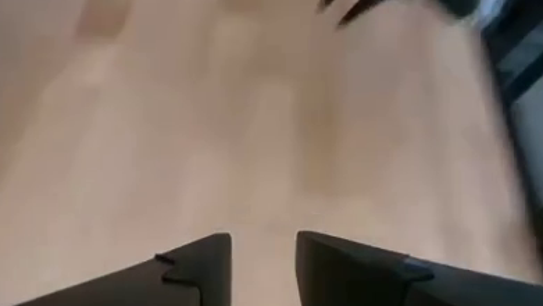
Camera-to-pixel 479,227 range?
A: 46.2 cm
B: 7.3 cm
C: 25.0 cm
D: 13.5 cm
A: 46.2 cm
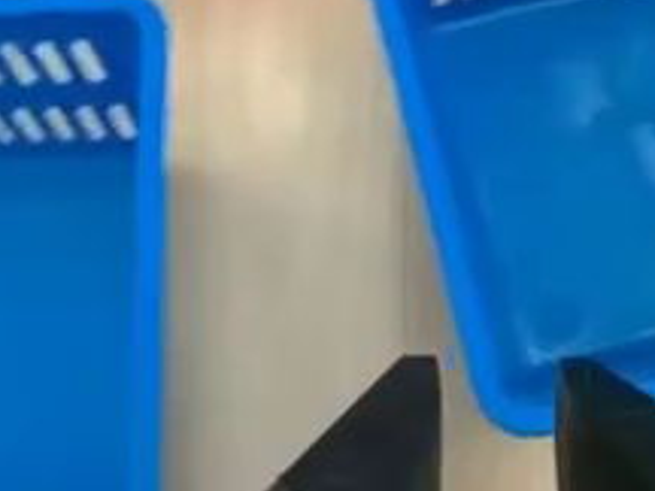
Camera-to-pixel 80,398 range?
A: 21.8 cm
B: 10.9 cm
A: 21.8 cm
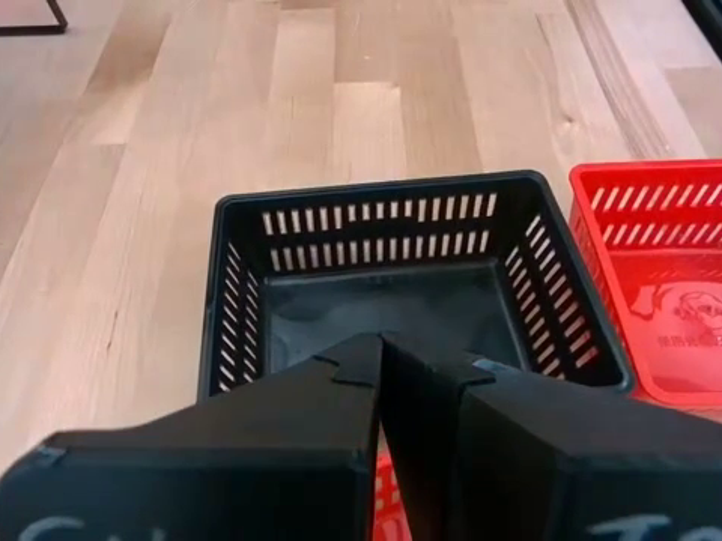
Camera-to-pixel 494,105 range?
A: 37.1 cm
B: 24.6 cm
A: 37.1 cm
